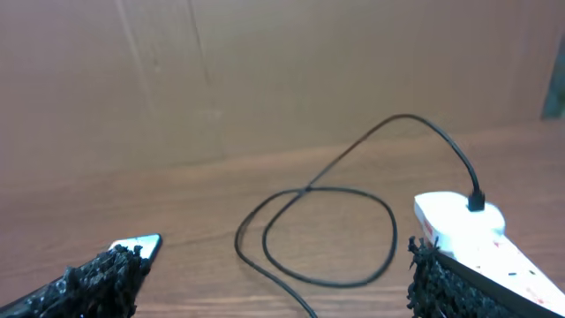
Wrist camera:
From the fingertips, the distance to the white adapter near [468, 232] comes to 26 centimeters.
